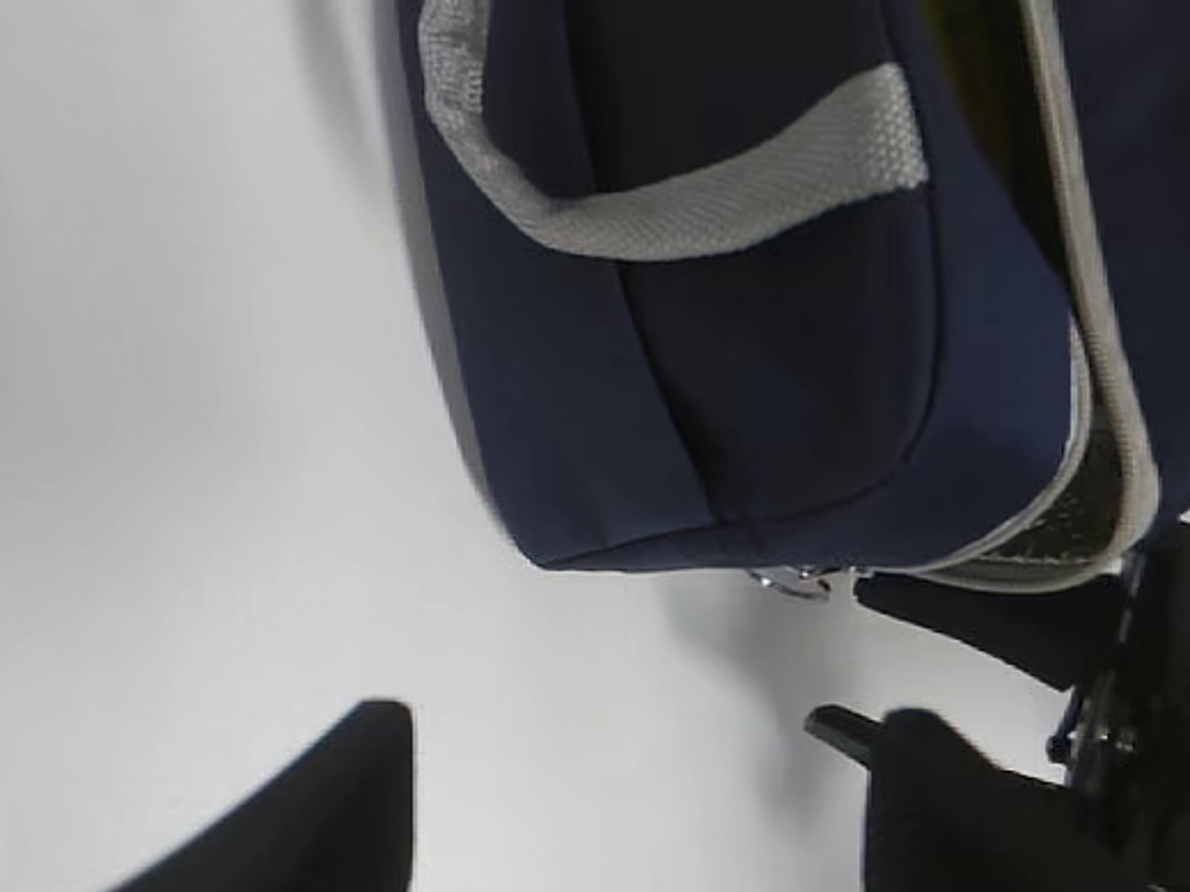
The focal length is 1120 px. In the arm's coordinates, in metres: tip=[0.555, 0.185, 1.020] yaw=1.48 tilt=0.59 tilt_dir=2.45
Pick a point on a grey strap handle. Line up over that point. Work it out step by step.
Grey strap handle: at (851, 150)
Spot straight below the gripper: (354, 691)
Offset right in the picture: about 0.046 m
Offset up in the picture: about 0.094 m
Picture right, in the arm's axes = (cos(yaw), sin(yaw)) = (cos(1.48), sin(1.48)) = (0.091, 0.996)
Picture up, in the arm's axes = (-sin(yaw), cos(yaw)) = (-0.996, 0.091)
Move = offset right * picture right + offset up * picture up = 0.046 * (0.091, 0.996) + 0.094 * (-0.996, 0.091) = (-0.089, 0.054) m
Target = tip + move = (0.555, 0.185) + (-0.089, 0.054) = (0.466, 0.239) m
Length of the move = sqrt((-0.089)^2 + 0.054^2) = 0.104 m
Lined up before the move (within 0.02 m)? 0.104 >= 0.02, so no
